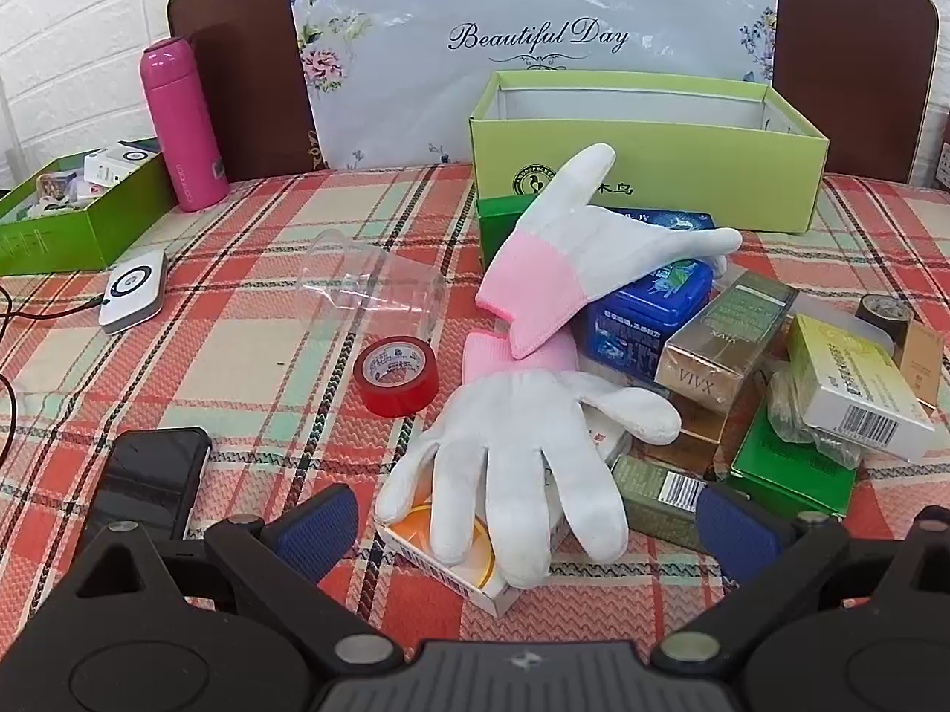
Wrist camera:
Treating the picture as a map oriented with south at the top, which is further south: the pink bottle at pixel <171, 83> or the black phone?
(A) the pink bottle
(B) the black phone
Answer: (A)
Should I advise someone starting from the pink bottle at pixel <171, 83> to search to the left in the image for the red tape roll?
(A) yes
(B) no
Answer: (B)
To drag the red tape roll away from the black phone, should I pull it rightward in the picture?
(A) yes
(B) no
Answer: (A)
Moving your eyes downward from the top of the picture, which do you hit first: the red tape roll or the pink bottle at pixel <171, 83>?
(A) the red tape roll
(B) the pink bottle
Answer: (B)
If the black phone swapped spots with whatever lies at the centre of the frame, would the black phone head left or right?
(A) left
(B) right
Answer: (B)
